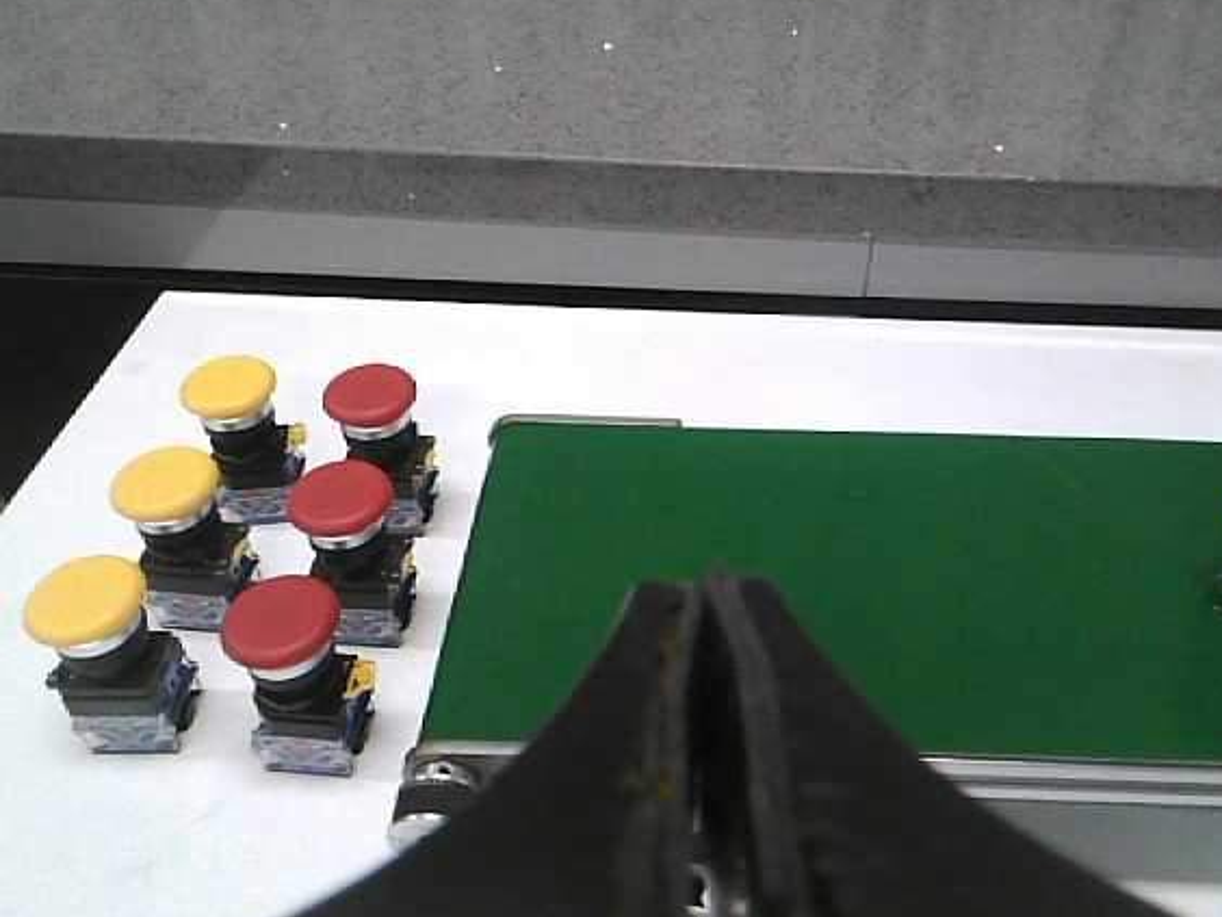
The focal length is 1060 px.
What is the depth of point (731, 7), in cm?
73.7
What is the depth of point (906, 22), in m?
0.723
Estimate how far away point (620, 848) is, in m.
0.065
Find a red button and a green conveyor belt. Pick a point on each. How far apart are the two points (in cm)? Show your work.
Red button: pixel (282, 621), depth: about 35.6 cm
Green conveyor belt: pixel (1008, 588), depth: about 37.8 cm
Gap across the image: about 24.8 cm
Depth gap = 37.8 - 35.6 = 2.2 cm
Distance = sqrt(gap across the image^2 + depth gap^2) = sqrt(24.8^2 + 2.2^2) = 24.9 cm
